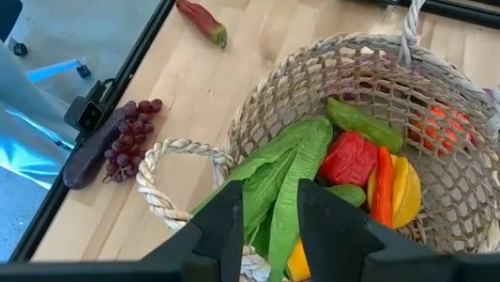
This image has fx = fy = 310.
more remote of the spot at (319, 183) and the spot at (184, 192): the spot at (184, 192)
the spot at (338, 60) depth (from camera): 14.2 inches
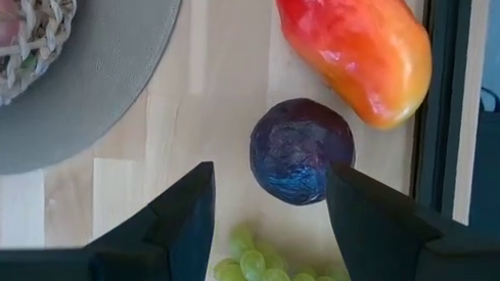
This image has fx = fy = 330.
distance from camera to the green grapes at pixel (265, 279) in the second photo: 8.3 inches
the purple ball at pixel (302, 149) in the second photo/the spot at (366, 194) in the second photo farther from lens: the purple ball at pixel (302, 149) in the second photo
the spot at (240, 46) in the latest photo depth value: 9.3 inches
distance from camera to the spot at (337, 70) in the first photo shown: 15.0 inches
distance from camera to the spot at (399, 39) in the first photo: 11.8 inches
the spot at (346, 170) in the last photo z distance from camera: 4.0 inches
